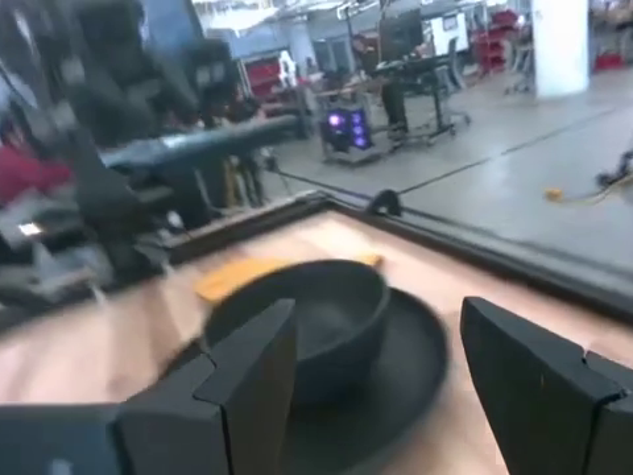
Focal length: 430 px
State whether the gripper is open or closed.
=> The gripper is open, with a clear gap between its two fingers.
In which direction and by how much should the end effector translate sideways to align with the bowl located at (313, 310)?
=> left: 0.036 m
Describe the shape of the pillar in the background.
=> The pillar looks like an upright cylinder.
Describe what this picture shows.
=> A black bowl rests on a black plate on a light wooden tabletop in front of a gripper, with a blurry robotics workspace and a grey floor in the background.
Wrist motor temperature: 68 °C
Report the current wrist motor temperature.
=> The wrist motor temperature is 68 °C.
